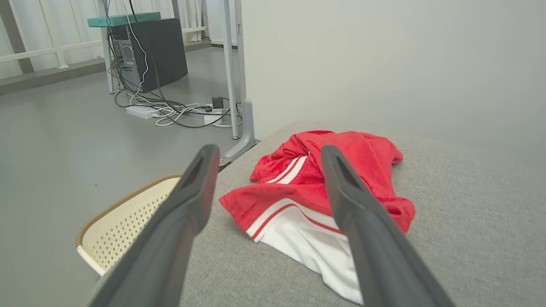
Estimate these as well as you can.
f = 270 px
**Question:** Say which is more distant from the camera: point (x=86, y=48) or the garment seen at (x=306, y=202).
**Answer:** point (x=86, y=48)

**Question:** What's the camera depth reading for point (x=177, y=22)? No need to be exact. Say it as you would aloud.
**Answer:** one hundred ninety-one centimetres

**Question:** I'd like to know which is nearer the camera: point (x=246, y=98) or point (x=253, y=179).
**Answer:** point (x=253, y=179)

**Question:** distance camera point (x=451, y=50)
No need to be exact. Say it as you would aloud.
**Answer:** fifty-nine centimetres

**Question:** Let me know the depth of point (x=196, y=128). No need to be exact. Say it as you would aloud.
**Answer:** one hundred thirty-nine centimetres

